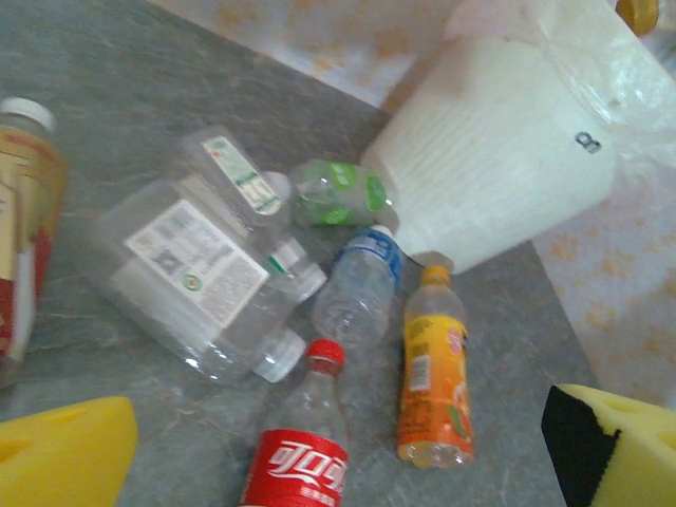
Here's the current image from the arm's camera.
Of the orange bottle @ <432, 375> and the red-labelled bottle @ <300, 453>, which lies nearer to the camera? red-labelled bottle
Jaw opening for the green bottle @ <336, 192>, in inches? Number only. 2.5
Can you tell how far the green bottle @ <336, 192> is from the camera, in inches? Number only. 16.3
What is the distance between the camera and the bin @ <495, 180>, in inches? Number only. 16.2
